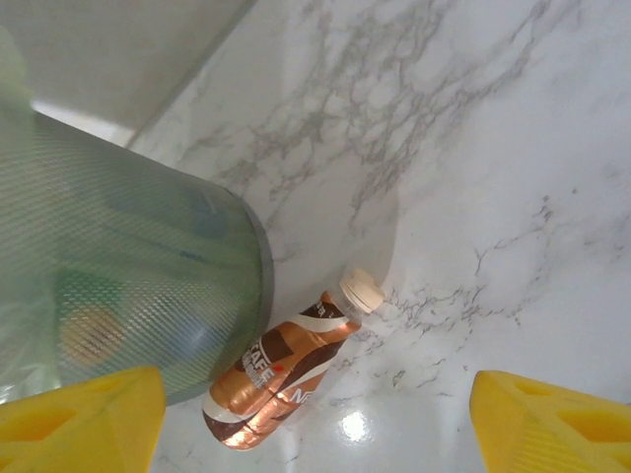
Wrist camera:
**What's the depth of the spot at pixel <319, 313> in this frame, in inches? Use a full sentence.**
From the lens, the spot at pixel <319, 313> is about 11.0 inches away.

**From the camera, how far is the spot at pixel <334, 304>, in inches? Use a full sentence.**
The spot at pixel <334, 304> lies at roughly 10.9 inches from the camera.

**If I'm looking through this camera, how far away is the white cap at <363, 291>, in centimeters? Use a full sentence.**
The white cap at <363, 291> has a depth from the camera of 27.2 centimeters.

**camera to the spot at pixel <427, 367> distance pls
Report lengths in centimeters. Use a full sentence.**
The spot at pixel <427, 367> has a depth from the camera of 27.1 centimeters.

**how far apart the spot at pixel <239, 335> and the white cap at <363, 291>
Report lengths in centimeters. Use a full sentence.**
As the crow flies, the spot at pixel <239, 335> to the white cap at <363, 291> is 11.8 centimeters.

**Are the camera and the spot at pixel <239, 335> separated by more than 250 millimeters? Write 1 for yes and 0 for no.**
1

